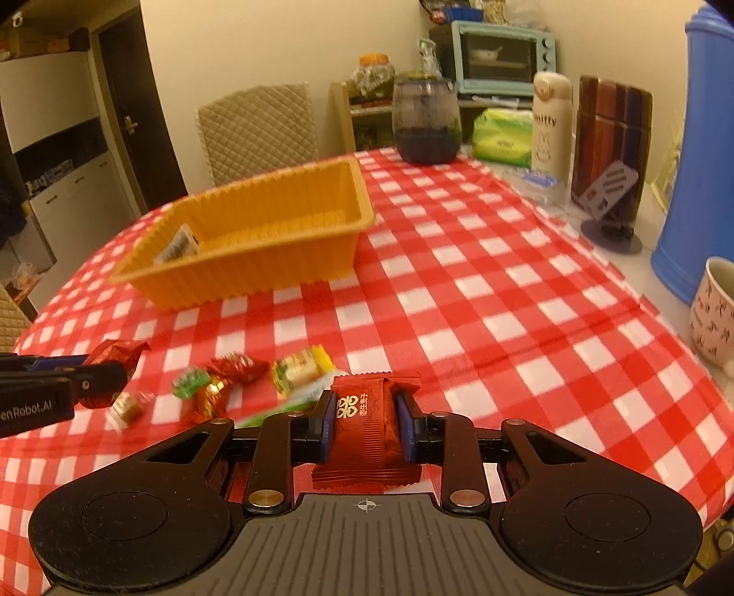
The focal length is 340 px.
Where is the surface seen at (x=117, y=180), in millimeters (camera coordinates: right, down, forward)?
(-2277, -1244, 2339)

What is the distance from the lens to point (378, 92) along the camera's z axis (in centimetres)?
107.8

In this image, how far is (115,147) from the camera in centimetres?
219.2

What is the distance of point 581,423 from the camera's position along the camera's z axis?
182mm

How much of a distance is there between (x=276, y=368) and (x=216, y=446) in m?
0.17

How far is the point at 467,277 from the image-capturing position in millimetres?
309

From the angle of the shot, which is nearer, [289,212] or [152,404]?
[152,404]

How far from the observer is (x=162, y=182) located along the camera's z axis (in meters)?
2.65

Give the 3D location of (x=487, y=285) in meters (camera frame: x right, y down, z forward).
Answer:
(0.110, -0.028, 0.297)

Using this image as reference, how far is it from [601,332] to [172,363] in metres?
0.37

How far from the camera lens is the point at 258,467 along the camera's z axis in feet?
0.22

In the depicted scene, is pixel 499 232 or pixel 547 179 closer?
pixel 499 232

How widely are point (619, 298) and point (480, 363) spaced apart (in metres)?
0.17

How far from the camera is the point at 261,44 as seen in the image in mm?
1019

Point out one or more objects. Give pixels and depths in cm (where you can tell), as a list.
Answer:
- patterned mug [714,312]
- green tissue pack [503,138]: 54.4 cm
- dark jar [427,119]: 51.1 cm
- brown canister [613,147]: 32.0 cm
- white flask [551,124]: 40.6 cm

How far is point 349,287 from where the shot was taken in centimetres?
31.9

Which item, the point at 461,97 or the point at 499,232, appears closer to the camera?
the point at 499,232

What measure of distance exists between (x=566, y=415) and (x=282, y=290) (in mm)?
270
